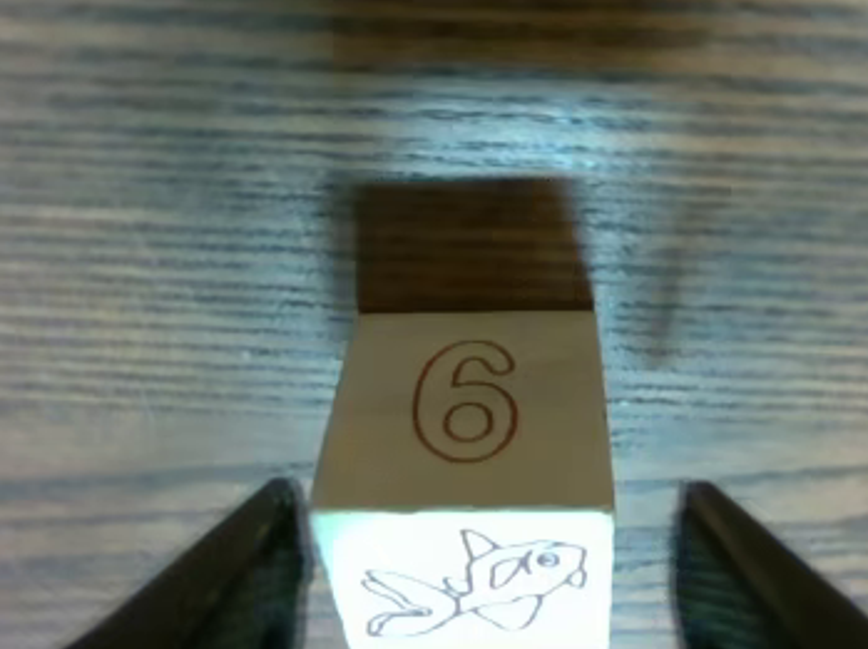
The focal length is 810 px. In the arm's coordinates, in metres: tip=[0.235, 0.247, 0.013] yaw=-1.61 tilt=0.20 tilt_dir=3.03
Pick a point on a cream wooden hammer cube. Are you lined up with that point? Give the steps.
Cream wooden hammer cube: at (461, 501)
Where the gripper would land: (483, 524)
Gap right in the image: about -0.003 m
Gap up in the image: about 0.016 m
Image right, in the arm's axes = (cos(yaw), sin(yaw)) = (cos(-1.61), sin(-1.61)) = (-0.039, -0.999)
Image up, in the arm's axes = (-sin(yaw), cos(yaw)) = (0.999, -0.039)
Move = gap right * image right + gap up * image up = -0.003 * (-0.039, -0.999) + 0.016 * (0.999, -0.039) = (0.016, 0.002) m
New position = tip + move = (0.235, 0.247) + (0.016, 0.002) = (0.251, 0.249) m
Length of the move = sqrt(0.016^2 + 0.002^2) = 0.016 m
Lined up (within 0.02 m)? 0.016 < 0.02, so yes
